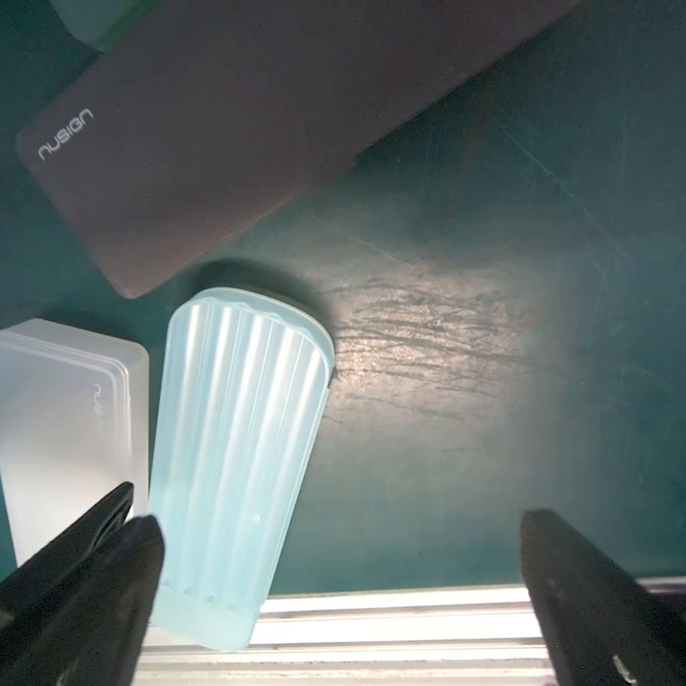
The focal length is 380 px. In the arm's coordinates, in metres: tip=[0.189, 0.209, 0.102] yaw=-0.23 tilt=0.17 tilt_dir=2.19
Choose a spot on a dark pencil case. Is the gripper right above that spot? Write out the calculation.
Dark pencil case: at (261, 118)
Going straight down, the gripper lands at: (361, 368)
Offset right in the image ≈ -0.036 m
Offset up in the image ≈ 0.098 m
Image right, in the arm's axes = (cos(yaw), sin(yaw)) = (cos(-0.23), sin(-0.23)) = (0.974, -0.228)
Image up, in the arm's axes = (-sin(yaw), cos(yaw)) = (0.228, 0.974)
Move = offset right × image right + offset up × image up = -0.036 × (0.974, -0.228) + 0.098 × (0.228, 0.974) = (-0.013, 0.104) m
Target = tip + move = (0.189, 0.209) + (-0.013, 0.104) = (0.176, 0.313) m
Distance to move = √((-0.013)² + 0.104²) = 0.105 m
Lined up (within 0.02 m)? 0.105 ≥ 0.02, so no
